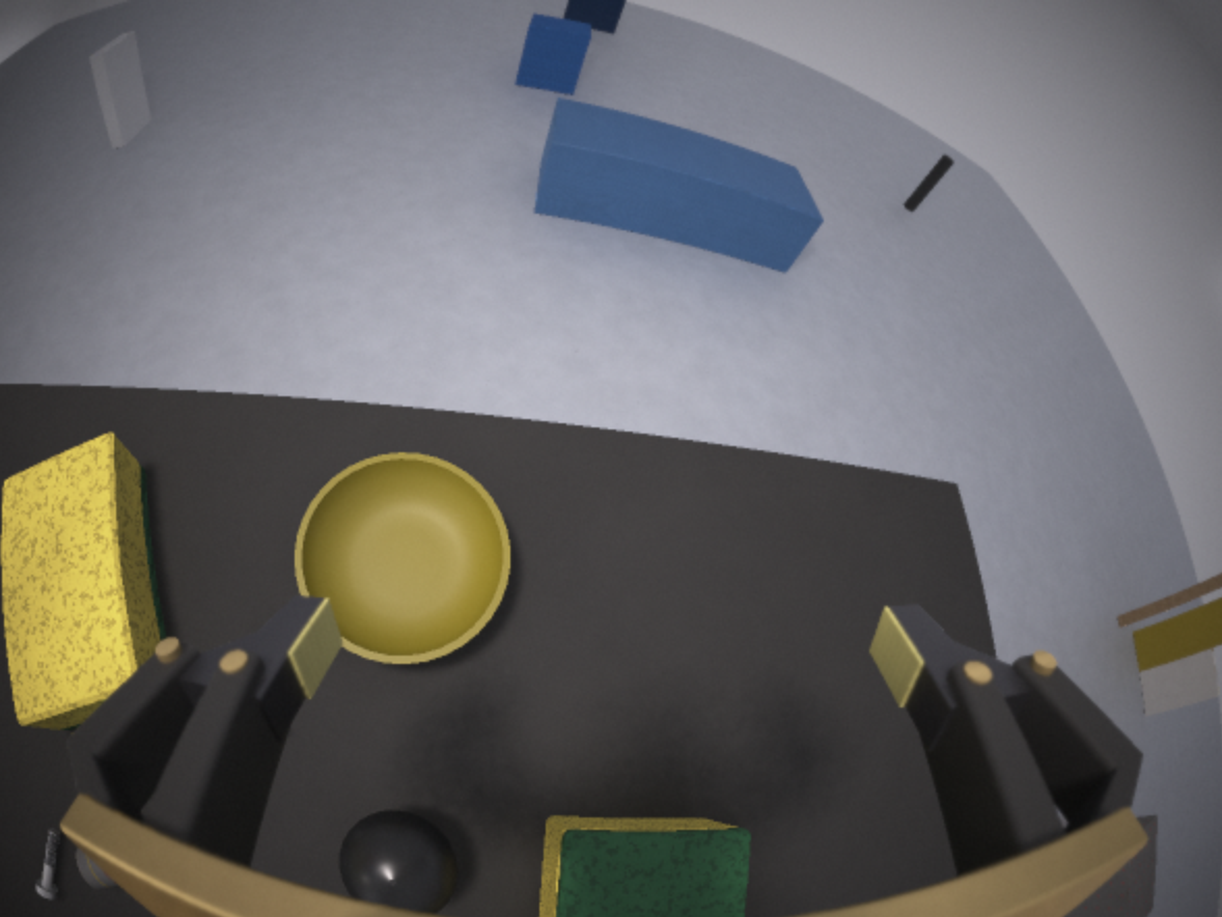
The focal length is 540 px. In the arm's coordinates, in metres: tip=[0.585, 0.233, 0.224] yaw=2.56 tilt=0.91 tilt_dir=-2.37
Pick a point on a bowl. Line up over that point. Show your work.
Bowl: at (403, 557)
Going straight down, the gripper lands at: (513, 693)
Offset right in the image ≈ -0.051 m
Offset up in the image ≈ 0.052 m
Image right, in the arm's axes = (cos(yaw), sin(yaw)) = (cos(2.56), sin(2.56)) = (-0.836, 0.549)
Image up, in the arm's axes = (-sin(yaw), cos(yaw)) = (-0.549, -0.836)
Move = offset right × image right + offset up × image up = -0.051 × (-0.836, 0.549) + 0.052 × (-0.549, -0.836) = (0.014, -0.071) m
Target = tip + move = (0.585, 0.233) + (0.014, -0.071) = (0.599, 0.162) m
Distance to move = √(0.014² + (-0.071)²) = 0.072 m
Lined up before moving (within 0.02 m)? 0.072 ≥ 0.02, so no
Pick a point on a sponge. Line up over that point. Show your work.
Sponge: at (642, 874)
Going straight down, the gripper lands at: (513, 693)
Offset right in the image ≈ 0.042 m
Offset up in the image ≈ -0.067 m
Image right, in the arm's axes = (cos(yaw), sin(yaw)) = (cos(2.56), sin(2.56)) = (-0.836, 0.549)
Image up, in the arm's axes = (-sin(yaw), cos(yaw)) = (-0.549, -0.836)
Move = offset right × image right + offset up × image up = 0.042 × (-0.836, 0.549) + (-0.067) × (-0.549, -0.836) = (0.002, 0.079) m
Target = tip + move = (0.585, 0.233) + (0.002, 0.079) = (0.587, 0.312) m
Distance to move = √(0.002² + 0.079²) = 0.079 m
Lined up before moving (within 0.02 m)? 0.079 ≥ 0.02, so no
